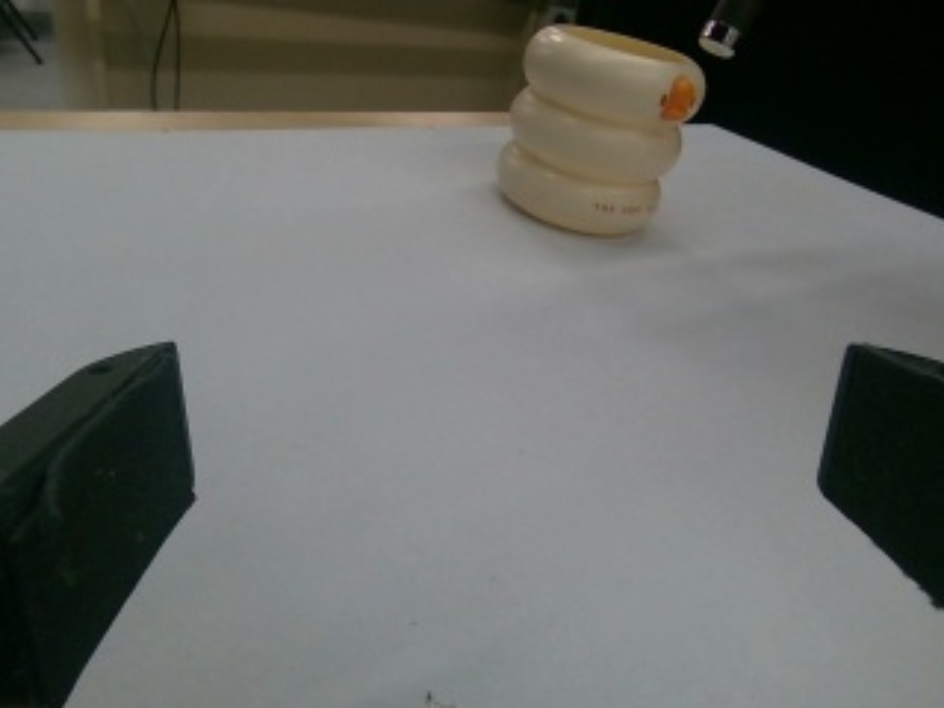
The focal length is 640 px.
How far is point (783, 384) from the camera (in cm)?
27.8
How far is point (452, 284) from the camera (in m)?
0.29
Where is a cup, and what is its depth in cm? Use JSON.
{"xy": [594, 134], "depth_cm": 34.0}
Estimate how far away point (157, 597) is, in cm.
14.5
